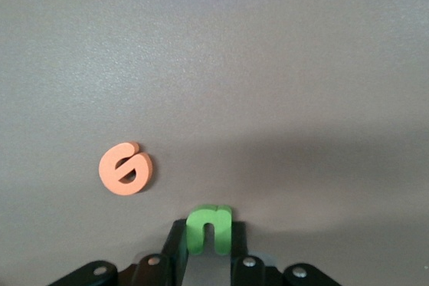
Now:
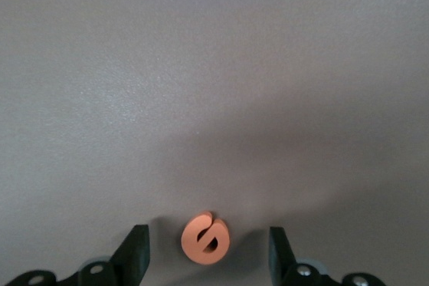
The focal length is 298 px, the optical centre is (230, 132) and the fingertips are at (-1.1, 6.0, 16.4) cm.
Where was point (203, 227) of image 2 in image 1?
[124, 155]
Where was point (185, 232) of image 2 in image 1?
[105, 157]
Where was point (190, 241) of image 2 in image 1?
[107, 167]
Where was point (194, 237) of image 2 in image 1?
[113, 164]
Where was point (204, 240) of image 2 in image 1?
[122, 169]
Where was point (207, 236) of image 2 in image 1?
[126, 165]
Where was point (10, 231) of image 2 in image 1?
out of view
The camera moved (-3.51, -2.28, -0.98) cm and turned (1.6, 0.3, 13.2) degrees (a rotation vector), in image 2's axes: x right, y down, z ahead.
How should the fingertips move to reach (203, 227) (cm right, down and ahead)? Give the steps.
Match in image 1: (124, 155)
Lens distortion: small
Without the rotation = (124, 155) rotated by (-1.6, -0.3, -13.2) degrees = (131, 187)
Parallax in x = 131 - 203 = -72 px
Pixels from centre = 131 - 230 = -99 px
Depth = (focal length * move right - pixels from centre * move ahead) / parallax = (298 * (-3.51) - (-99) * (-0.98)) / (-72) = (-1045.98 - 97.02) / (-72) = -1143 / (-72) = 15.9 cm
Right of the camera = (x - centre x) * depth / focal length = (203 - 230) * 15.9 / 298 = -1.4 cm
Down from the camera = (y - centre y) * depth / focal length = (227 - 132) * 15.9 / 298 = 5.1 cm
From the fingertips = (right, down, depth) - fingertips = (-1.4, 5.1, 15.9) - (-1.1, 6.0, 16.4) = (-0.3, -0.9, -0.5) cm
Between the fingers? yes
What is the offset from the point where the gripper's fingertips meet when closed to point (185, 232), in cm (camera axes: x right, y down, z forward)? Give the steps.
Match in image 1: (105, 157)
Lens distortion: small
Without the rotation = (105, 157) rotated by (-1.6, -0.3, -13.2) degrees = (113, 194)
Parallax in x = 113 - 185 = -72 px
Pixels from centre = 113 - 230 = -117 px
Depth = (focal length * move right - pixels from centre * move ahead) / parallax = (298 * (-3.51) - (-117) * (-0.98)) / (-72) = (-1045.98 - 114.66) / (-72) = -1160.64 / (-72) = 16.1 cm
Right of the camera = (x - centre x) * depth / focal length = (185 - 230) * 16.1 / 298 = -2.4 cm
Down from the camera = (y - centre y) * depth / focal length = (232 - 132) * 16.1 / 298 = 5.4 cm
From the fingertips = (right, down, depth) - fingertips = (-2.4, 5.4, 16.1) - (-1.1, 6.0, 16.4) = (-1.3, -0.6, -0.3) cm
Between the fingers? yes
